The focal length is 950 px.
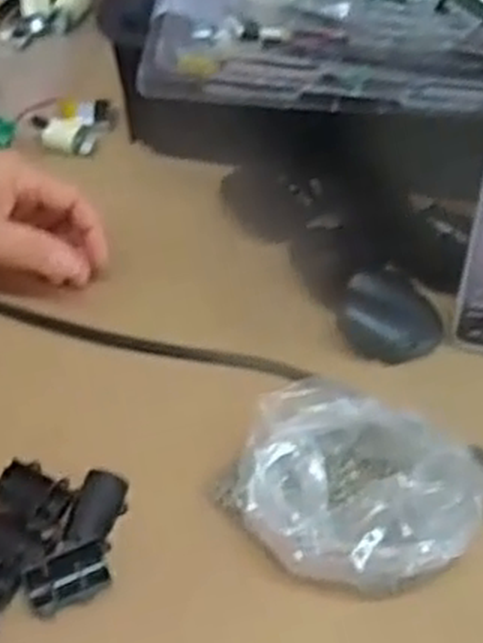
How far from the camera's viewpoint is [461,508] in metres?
0.433

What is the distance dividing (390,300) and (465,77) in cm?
12.6

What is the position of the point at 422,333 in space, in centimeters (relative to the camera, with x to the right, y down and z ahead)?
(10.1, 0.6, 52.8)

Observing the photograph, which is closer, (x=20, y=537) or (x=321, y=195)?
(x=20, y=537)

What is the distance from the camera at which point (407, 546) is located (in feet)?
1.421

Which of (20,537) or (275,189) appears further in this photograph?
(275,189)

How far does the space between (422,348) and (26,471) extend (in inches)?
8.73

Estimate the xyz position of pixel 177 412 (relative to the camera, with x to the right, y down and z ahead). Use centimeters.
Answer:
(-3.4, 4.9, 51.6)

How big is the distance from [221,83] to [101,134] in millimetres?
149

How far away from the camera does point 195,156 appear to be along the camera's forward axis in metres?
0.615

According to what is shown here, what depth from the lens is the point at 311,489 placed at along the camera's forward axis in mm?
457

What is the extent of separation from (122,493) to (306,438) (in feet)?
0.324

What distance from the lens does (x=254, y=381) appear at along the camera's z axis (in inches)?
20.70

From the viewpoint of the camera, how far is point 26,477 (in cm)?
48.1

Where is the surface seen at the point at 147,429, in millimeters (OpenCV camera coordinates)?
(-50, 57, 510)

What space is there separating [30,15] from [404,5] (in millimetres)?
330

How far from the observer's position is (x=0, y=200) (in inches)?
20.46

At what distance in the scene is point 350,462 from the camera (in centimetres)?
48.6

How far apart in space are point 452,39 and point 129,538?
29.5cm

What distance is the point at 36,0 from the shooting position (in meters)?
0.689
